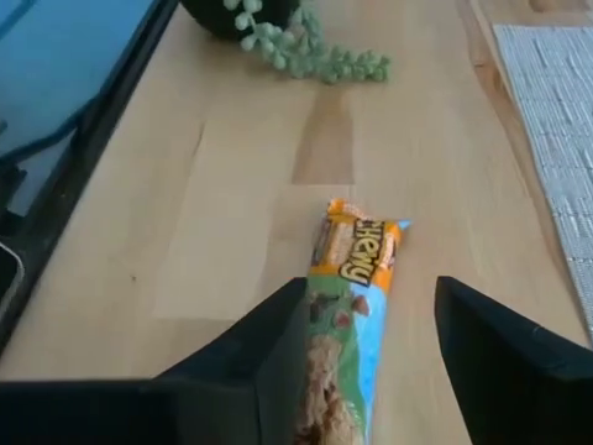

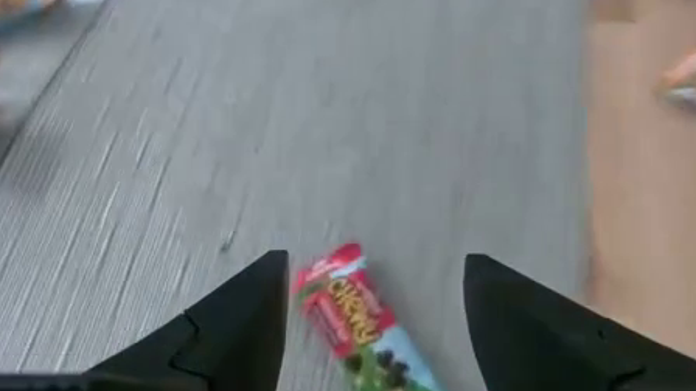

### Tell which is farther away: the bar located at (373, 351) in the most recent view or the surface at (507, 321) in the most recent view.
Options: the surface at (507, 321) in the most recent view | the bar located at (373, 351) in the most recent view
the bar located at (373, 351) in the most recent view

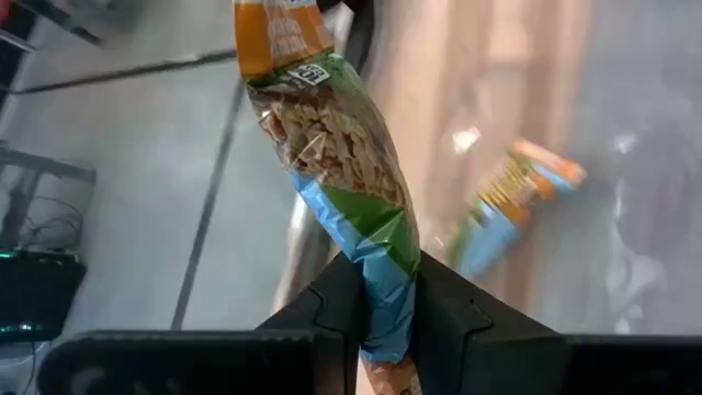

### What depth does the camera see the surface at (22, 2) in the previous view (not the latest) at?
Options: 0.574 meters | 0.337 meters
0.337 meters

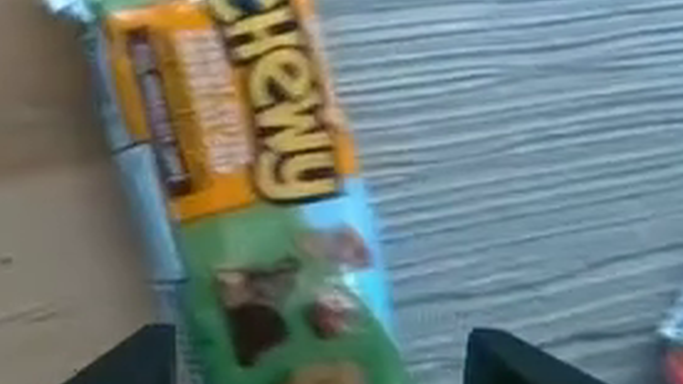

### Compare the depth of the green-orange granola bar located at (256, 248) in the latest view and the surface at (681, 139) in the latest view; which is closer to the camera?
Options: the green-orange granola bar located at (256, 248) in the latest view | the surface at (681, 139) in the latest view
the green-orange granola bar located at (256, 248) in the latest view

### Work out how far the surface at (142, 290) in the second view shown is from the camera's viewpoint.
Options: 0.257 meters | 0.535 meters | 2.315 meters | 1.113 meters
0.257 meters

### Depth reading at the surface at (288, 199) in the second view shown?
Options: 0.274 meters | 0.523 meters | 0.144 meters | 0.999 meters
0.274 meters

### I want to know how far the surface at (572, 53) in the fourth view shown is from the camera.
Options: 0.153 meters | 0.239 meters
0.153 meters

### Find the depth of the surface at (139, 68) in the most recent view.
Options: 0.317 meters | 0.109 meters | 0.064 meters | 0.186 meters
0.109 meters

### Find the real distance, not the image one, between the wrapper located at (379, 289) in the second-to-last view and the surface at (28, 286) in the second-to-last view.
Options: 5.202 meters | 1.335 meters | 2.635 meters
2.635 meters

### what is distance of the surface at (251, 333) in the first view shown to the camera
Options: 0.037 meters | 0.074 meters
0.074 meters

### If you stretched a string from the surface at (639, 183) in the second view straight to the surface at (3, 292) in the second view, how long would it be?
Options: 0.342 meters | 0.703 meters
0.342 meters

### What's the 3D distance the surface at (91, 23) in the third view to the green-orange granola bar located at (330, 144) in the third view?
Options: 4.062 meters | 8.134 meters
4.062 meters

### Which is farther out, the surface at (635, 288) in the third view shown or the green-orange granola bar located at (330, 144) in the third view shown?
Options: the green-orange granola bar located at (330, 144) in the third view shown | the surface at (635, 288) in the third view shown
the surface at (635, 288) in the third view shown

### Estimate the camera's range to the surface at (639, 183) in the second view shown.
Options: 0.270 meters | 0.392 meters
0.270 meters

